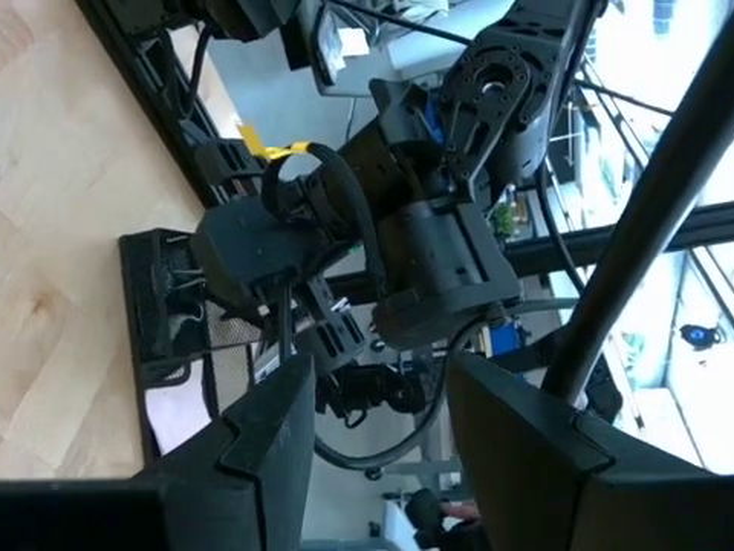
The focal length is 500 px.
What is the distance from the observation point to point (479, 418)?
0.289ft

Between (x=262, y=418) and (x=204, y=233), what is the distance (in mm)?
215

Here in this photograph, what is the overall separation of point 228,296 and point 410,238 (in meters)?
0.10

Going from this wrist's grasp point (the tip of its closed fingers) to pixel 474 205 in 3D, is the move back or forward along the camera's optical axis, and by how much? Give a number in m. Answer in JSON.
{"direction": "forward", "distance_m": 0.161}

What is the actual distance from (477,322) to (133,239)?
0.29 metres

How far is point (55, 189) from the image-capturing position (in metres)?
0.33

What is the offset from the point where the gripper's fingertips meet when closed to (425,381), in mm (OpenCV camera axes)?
(87, 143, 656)

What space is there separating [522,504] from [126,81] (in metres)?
0.47

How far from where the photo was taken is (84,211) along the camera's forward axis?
0.36 meters

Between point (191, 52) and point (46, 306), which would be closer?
point (46, 306)

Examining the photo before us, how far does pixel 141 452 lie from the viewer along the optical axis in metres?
0.37

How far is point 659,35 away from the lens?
154.50 inches

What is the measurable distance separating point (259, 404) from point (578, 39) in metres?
0.31

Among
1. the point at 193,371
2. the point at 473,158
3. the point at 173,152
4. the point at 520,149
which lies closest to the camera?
the point at 473,158

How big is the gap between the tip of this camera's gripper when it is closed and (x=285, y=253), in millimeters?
186

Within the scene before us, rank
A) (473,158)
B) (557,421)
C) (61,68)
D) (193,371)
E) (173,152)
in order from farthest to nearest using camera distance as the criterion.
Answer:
(173,152)
(193,371)
(61,68)
(473,158)
(557,421)

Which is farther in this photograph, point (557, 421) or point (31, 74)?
point (31, 74)

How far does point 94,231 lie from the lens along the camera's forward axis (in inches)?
14.28

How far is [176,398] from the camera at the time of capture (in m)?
0.41

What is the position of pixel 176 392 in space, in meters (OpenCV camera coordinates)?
(-0.164, 0.101, 0.414)

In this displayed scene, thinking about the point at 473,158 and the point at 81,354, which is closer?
the point at 473,158

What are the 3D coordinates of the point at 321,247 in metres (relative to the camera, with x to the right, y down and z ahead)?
(-0.028, -0.017, 0.298)

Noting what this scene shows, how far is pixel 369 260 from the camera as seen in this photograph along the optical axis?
0.871 ft

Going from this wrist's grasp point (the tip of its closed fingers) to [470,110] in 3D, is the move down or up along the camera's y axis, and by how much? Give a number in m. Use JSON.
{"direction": "up", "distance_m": 0.105}

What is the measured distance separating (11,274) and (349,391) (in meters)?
0.57

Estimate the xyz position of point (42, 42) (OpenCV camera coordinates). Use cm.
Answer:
(-23.7, -17.0, 34.3)

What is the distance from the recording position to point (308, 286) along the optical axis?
1.064 feet
